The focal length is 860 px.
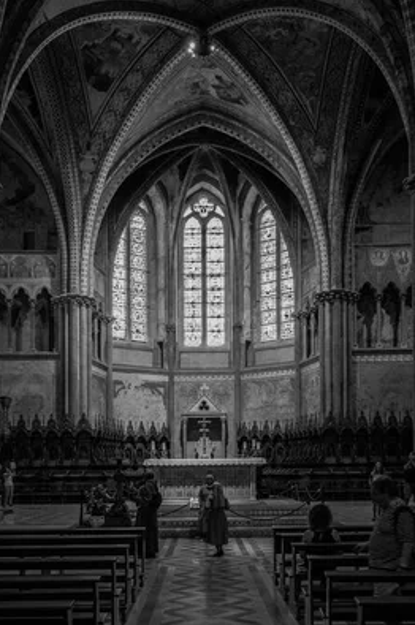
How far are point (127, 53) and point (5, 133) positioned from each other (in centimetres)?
495

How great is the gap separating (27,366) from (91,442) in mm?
4637

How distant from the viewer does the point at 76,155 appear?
30.2 meters

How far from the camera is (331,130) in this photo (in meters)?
29.3

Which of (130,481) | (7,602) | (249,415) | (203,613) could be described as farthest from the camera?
(249,415)

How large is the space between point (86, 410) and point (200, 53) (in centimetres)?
1331

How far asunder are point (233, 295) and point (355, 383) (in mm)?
9714

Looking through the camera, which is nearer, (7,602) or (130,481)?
(7,602)

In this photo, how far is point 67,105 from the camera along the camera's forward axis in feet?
95.1

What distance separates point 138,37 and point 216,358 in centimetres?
1606

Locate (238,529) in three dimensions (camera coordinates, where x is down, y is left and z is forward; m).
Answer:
(4.65, -0.66, 18.16)

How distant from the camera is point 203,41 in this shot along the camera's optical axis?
2572 cm

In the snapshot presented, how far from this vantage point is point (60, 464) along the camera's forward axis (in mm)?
27779

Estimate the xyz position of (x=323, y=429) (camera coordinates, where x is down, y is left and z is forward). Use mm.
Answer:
(3888, -3862, 28320)

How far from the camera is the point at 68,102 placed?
2894 centimetres

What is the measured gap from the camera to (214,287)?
3941 centimetres

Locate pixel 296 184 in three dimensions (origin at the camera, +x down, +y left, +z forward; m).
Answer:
(-4.76, -3.33, 32.29)

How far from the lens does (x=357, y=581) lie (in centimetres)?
685

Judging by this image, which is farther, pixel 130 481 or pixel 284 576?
pixel 130 481

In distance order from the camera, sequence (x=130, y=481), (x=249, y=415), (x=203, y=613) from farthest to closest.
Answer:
(x=249, y=415) > (x=130, y=481) > (x=203, y=613)

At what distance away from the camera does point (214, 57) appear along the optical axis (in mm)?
28677

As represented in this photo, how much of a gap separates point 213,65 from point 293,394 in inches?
553

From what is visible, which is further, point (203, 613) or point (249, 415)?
point (249, 415)
